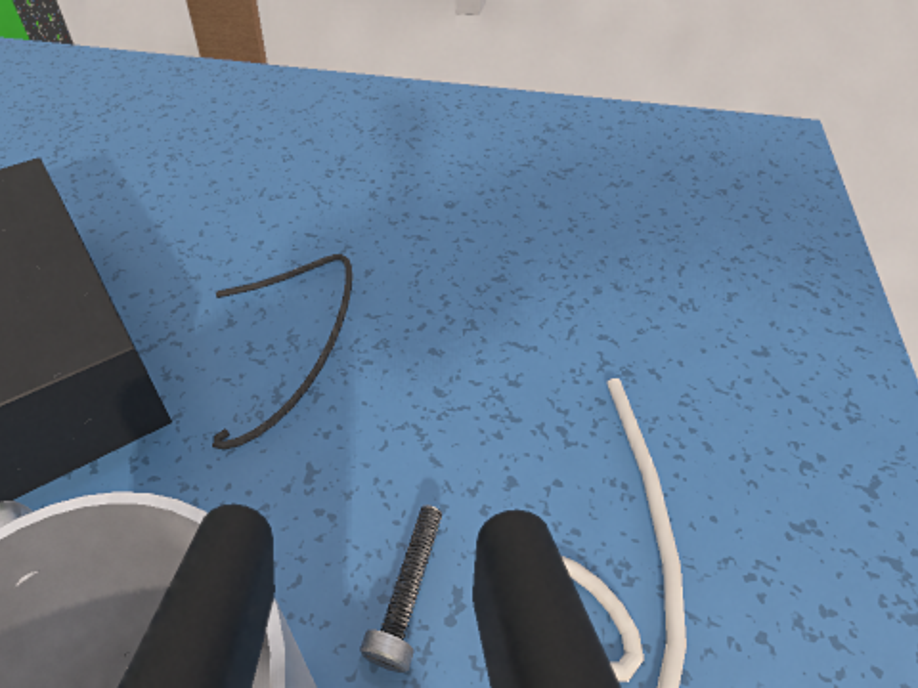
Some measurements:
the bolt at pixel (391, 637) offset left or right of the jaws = 0.5 centimeters right
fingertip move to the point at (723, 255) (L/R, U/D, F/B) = 21.7 centimeters right, 1.1 centimeters up, 28.8 centimeters forward
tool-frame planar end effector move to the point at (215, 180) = 12.6 centimeters left, 5.4 centimeters up
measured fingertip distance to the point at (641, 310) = 29.1 centimeters
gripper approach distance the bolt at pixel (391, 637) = 8.5 centimeters
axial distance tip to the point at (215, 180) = 38.0 centimeters
